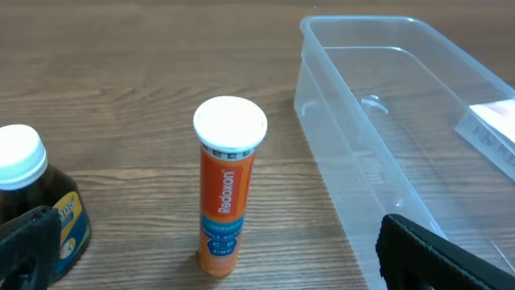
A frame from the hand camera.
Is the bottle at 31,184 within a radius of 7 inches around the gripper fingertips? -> yep
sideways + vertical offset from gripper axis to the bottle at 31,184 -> left by 3.9 inches, down by 1.6 inches
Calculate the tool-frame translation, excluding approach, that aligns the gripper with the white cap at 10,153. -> left by 4.1 inches, down by 0.8 inches
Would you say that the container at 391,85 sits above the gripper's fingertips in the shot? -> yep
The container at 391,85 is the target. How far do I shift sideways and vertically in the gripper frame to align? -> right by 7.6 inches, down by 2.7 inches
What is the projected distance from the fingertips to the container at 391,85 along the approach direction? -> 10.8 inches
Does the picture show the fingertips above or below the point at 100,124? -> below
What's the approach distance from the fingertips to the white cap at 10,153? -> 2.7 inches
